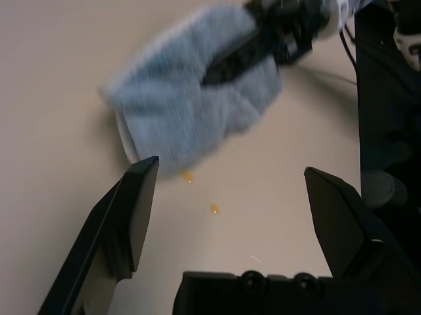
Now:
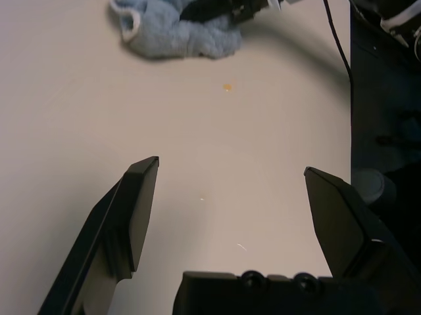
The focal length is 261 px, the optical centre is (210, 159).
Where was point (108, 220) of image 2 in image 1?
on the gripper
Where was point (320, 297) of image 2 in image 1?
on the gripper
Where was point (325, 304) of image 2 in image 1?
on the gripper
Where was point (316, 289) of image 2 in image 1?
on the gripper
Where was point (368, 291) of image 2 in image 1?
on the gripper
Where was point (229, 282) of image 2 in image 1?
on the gripper
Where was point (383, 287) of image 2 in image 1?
on the gripper
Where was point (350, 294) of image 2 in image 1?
on the gripper
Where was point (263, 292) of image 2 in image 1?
on the gripper
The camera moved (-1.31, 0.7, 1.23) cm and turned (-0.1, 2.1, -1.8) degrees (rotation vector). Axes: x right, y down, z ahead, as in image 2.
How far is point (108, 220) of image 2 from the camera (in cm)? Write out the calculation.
Match in image 1: it moves with the camera, so can't triangulate
Estimated depth ~ 7.8 cm
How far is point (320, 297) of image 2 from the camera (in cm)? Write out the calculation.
Match in image 1: it moves with the camera, so can't triangulate
Estimated depth ~ 5.7 cm
